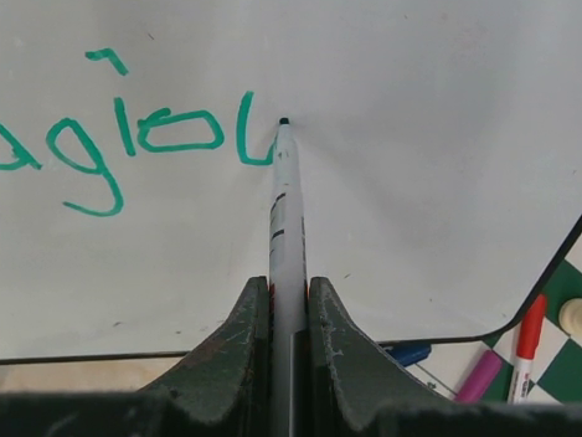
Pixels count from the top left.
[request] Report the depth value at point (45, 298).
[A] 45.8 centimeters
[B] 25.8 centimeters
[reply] [B] 25.8 centimeters
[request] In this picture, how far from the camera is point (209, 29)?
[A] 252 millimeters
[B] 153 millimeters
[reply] [B] 153 millimeters
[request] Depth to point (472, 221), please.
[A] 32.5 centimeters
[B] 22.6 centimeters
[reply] [B] 22.6 centimeters
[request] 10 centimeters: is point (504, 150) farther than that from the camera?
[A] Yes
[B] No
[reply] [A] Yes
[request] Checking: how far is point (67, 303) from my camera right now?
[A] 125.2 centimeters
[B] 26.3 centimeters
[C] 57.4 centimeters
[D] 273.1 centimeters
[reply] [B] 26.3 centimeters
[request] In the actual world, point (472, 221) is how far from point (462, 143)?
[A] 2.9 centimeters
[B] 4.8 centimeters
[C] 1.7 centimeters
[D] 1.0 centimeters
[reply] [B] 4.8 centimeters
